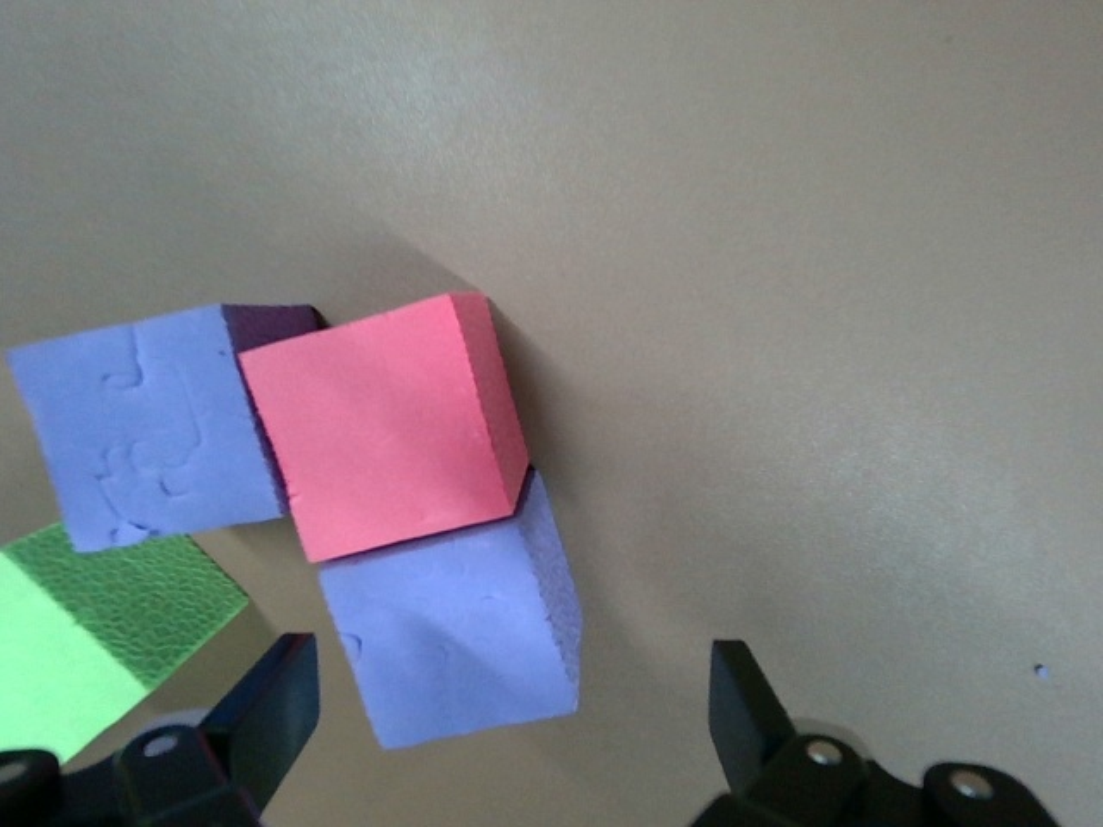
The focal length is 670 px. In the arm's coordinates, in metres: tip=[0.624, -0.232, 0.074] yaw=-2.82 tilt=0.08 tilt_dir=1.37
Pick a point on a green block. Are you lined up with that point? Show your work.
Green block: pixel (87, 628)
Spot straight below the gripper: (522, 632)
Gap right in the image ≈ -0.126 m
Gap up in the image ≈ 0.000 m
Image right, in the arm's axes = (cos(yaw), sin(yaw)) = (cos(-2.82), sin(-2.82)) = (-0.949, -0.316)
Image up, in the arm's axes = (-sin(yaw), cos(yaw)) = (0.316, -0.949)
Move = gap right × image right + gap up × image up = -0.126 × (-0.949, -0.316) + 0.000 × (0.316, -0.949) = (0.120, 0.040) m
New position = tip + move = (0.624, -0.232) + (0.120, 0.040) = (0.744, -0.192) m
Length of the move = √(0.120² + 0.040²) = 0.126 m
Lined up (within 0.02 m)? 0.126 ≥ 0.02, so no
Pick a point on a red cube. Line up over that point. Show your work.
Red cube: pixel (388, 421)
Spot straight below the gripper: (522, 632)
Gap right in the image ≈ -0.034 m
Gap up in the image ≈ 0.061 m
Image right, in the arm's axes = (cos(yaw), sin(yaw)) = (cos(-2.82), sin(-2.82)) = (-0.949, -0.316)
Image up, in the arm's axes = (-sin(yaw), cos(yaw)) = (0.316, -0.949)
Move = gap right × image right + gap up × image up = -0.034 × (-0.949, -0.316) + 0.061 × (0.316, -0.949) = (0.052, -0.047) m
New position = tip + move = (0.624, -0.232) + (0.052, -0.047) = (0.676, -0.279) m
Length of the move = √(0.052² + (-0.047)²) = 0.070 m
Lined up before moving (within 0.02 m)? 0.070 ≥ 0.02, so no
